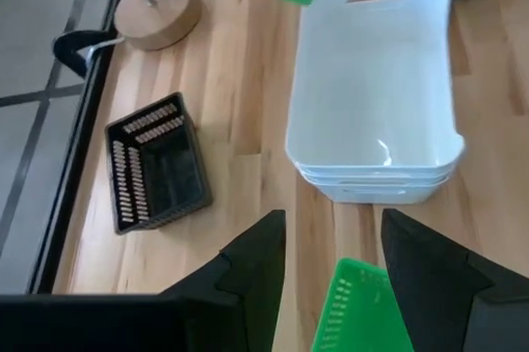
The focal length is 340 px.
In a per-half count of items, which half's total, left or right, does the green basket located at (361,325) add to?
right
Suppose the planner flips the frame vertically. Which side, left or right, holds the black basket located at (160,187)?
left
